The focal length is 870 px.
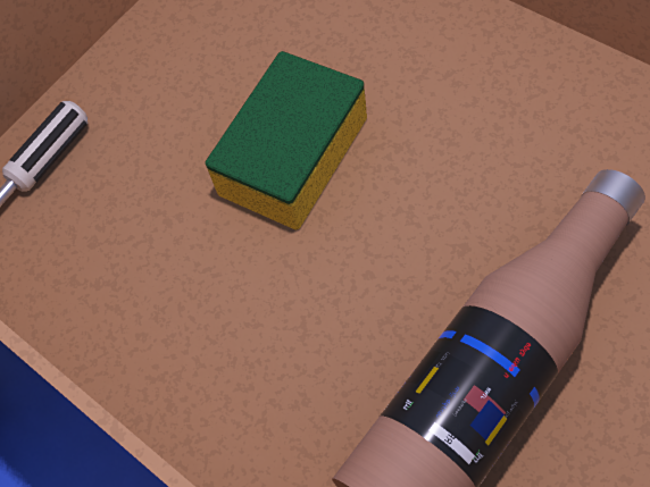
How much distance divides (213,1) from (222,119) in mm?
108

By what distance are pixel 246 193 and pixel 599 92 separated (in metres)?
0.238

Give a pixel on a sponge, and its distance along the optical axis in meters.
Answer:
(288, 139), 0.535 meters

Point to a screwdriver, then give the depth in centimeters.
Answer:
[35,156], 57.0 centimeters

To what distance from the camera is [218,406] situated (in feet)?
1.656

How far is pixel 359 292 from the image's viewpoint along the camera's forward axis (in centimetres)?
52.9

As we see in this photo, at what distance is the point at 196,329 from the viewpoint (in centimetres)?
52.8

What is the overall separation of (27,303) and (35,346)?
3.1 centimetres

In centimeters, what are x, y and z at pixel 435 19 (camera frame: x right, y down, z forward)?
(7.7, -15.7, 61.6)

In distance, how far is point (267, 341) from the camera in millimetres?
520

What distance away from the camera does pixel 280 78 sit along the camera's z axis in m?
0.556

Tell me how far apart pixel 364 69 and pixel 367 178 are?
0.087m

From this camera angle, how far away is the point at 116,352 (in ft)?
1.725

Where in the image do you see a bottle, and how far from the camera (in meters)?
(486, 370), 0.439 meters

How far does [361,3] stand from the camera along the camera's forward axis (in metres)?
0.630

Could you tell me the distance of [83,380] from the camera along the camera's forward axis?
519mm

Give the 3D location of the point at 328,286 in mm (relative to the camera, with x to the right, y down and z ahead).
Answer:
(2, 26, 532)
